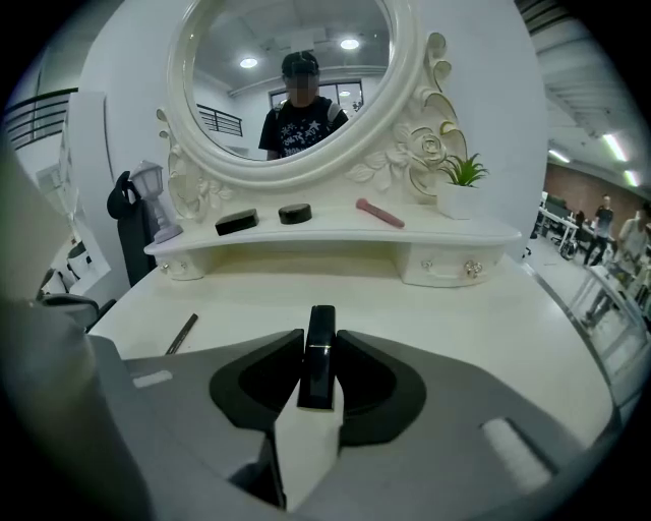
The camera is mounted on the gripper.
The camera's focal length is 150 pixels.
What's the depth of the black compact at pixel x=235, y=221 in this frame? (Unit: centimetres) No need to be exact.
21
Find out if the pink stick at pixel x=378, y=213 is farther than 10 centimeters from the camera
yes
The point at x=210, y=173 or the point at x=439, y=171, farther from camera?
point at x=210, y=173
Work out how far the round pot at pixel x=294, y=213 is from the camera's viewpoint. (Unit: centimetres) No need to be exact.
20
